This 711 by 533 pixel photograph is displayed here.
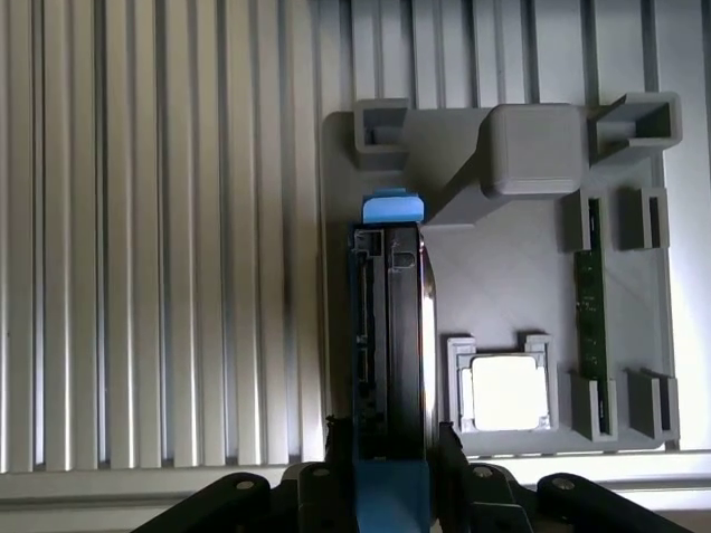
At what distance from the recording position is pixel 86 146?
27.9 centimetres

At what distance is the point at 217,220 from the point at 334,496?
0.22 m

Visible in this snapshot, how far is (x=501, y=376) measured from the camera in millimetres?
252

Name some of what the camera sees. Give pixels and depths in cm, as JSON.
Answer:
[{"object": "bare ribbed table", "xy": [133, 277], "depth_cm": 27.5}, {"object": "grey fixture tray", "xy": [502, 312], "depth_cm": 26.8}]

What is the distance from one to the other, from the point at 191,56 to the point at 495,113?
0.23 meters

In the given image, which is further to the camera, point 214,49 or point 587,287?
point 214,49

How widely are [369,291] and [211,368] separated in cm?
18.6

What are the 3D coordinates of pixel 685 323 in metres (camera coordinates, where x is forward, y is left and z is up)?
(0.274, -0.209, -0.036)

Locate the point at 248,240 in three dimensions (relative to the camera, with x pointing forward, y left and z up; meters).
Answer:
(0.276, 0.067, 0.016)

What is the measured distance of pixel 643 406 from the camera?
25.0 cm

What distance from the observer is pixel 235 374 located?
274mm

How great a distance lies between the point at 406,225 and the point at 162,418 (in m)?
0.23

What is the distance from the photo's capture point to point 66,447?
0.894ft

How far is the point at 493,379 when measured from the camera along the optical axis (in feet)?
0.83

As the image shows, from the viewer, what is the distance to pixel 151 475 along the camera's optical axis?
10.65 inches

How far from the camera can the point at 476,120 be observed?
0.901ft
